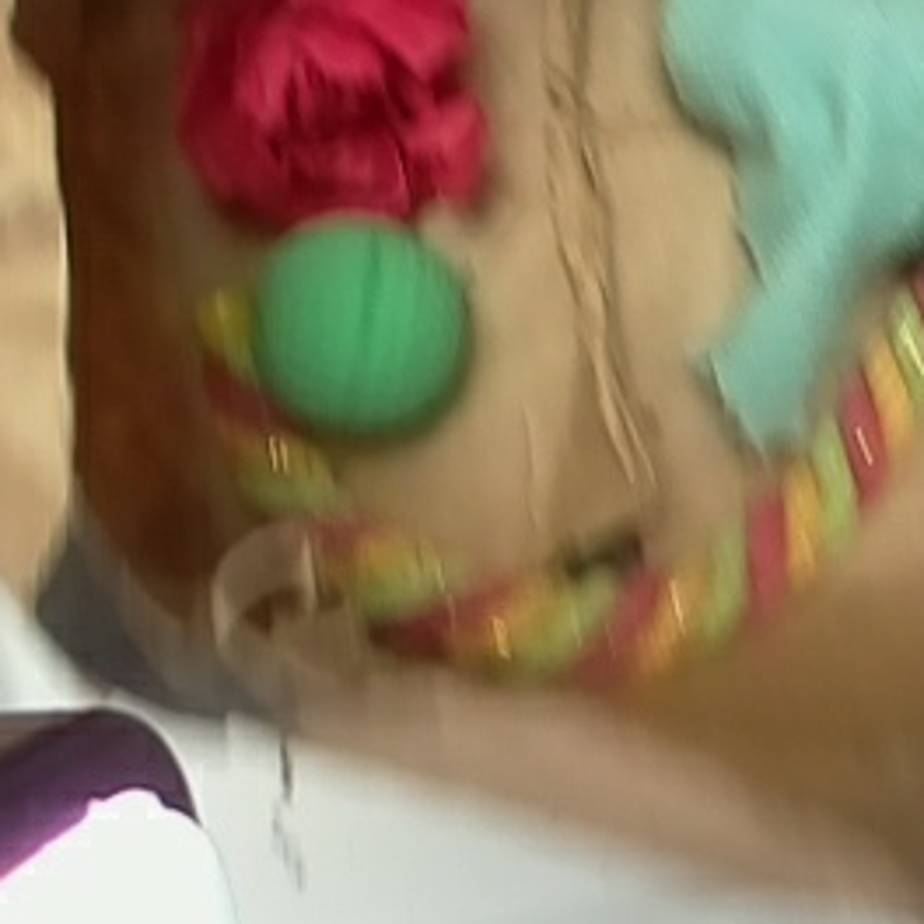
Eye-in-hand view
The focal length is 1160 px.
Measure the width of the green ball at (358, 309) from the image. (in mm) The breadth of the green ball at (358, 309) is about 40 mm.
